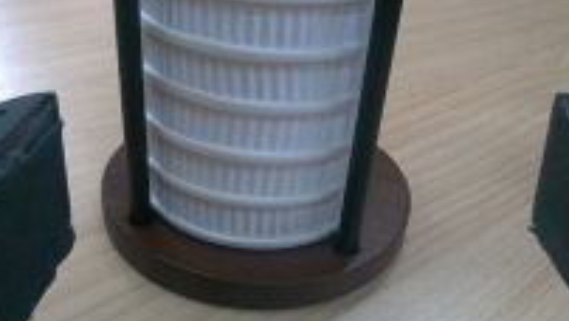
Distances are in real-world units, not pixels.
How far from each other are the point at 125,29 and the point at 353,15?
5.9cm

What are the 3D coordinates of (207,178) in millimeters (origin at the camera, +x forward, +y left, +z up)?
(174, 22, -5)

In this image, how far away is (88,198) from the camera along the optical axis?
0.217 metres

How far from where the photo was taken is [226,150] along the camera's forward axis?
0.545 ft

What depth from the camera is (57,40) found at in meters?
0.335

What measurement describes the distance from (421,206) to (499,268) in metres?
0.037

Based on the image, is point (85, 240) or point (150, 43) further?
point (85, 240)

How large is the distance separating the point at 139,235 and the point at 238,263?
3.2 centimetres

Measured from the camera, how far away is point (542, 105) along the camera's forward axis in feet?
1.029

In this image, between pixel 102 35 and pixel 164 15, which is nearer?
pixel 164 15

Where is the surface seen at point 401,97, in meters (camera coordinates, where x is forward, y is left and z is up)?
(0.309, -0.058, 0.032)

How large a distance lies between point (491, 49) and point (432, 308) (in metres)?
0.235

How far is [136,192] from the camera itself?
0.184 meters

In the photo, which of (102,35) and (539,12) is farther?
(539,12)

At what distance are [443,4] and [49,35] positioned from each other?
0.275 m

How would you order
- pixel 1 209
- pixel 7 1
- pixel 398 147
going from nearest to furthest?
pixel 1 209, pixel 398 147, pixel 7 1

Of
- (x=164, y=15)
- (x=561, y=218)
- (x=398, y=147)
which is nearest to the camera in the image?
(x=561, y=218)

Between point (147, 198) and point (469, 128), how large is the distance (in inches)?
6.41

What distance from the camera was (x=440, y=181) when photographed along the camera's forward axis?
245 millimetres

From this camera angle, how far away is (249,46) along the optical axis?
0.151 meters

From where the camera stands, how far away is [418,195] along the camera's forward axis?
0.236 metres

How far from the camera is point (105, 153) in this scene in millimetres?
243

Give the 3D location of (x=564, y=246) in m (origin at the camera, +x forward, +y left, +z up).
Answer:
(0.098, -0.044, -0.013)
